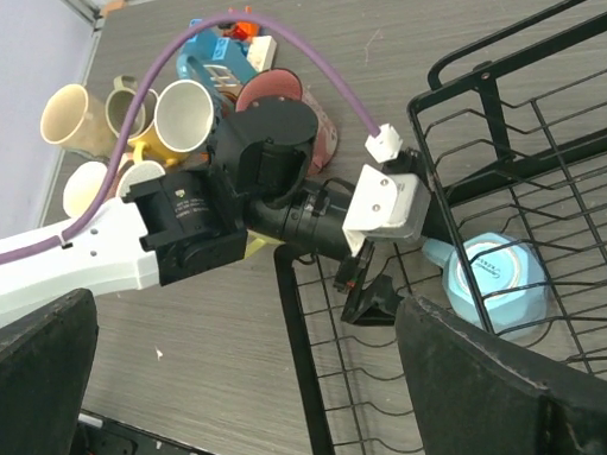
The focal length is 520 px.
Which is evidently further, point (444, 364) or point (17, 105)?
point (17, 105)

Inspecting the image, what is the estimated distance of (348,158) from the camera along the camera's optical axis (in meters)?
0.652

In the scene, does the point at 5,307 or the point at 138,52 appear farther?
the point at 138,52

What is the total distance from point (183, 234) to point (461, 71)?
41.6 centimetres

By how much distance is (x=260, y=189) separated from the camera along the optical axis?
1.296 feet

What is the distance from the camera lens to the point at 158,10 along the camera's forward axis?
904 millimetres

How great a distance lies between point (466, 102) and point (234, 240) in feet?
1.166

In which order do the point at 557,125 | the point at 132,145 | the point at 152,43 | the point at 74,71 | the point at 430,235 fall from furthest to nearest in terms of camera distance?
the point at 74,71, the point at 152,43, the point at 132,145, the point at 557,125, the point at 430,235

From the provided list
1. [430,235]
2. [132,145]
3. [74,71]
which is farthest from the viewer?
[74,71]

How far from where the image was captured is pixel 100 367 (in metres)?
0.707

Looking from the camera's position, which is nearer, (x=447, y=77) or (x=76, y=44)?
(x=447, y=77)

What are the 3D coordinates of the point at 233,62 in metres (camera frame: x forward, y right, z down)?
(0.655, -0.090, -0.210)

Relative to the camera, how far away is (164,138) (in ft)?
1.956

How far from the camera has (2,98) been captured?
865 millimetres

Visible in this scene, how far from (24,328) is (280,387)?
1.689 ft

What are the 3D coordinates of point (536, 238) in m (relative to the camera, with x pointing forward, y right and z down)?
(0.518, 0.224, 0.011)

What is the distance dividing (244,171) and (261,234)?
0.251ft

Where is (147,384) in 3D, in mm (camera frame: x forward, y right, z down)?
(666, -209, 210)

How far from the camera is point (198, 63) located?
2.026 feet

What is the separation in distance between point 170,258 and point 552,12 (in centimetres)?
29.2

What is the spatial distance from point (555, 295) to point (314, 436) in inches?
10.43

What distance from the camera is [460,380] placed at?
0.106 meters

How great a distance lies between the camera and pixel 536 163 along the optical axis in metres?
0.505
